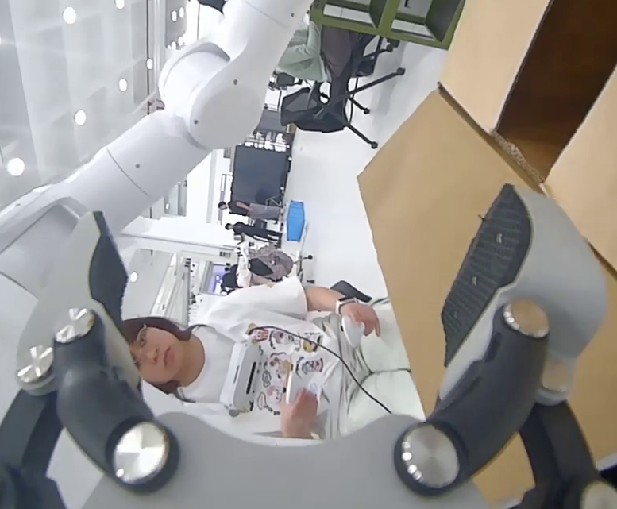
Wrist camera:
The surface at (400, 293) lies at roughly 0.289 metres from the camera.
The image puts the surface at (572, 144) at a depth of 0.183 metres.
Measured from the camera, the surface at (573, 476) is 0.068 metres away.
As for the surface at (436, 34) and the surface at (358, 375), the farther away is the surface at (436, 34).
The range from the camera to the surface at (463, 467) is 0.059 metres.
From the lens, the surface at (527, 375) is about 0.068 metres away.
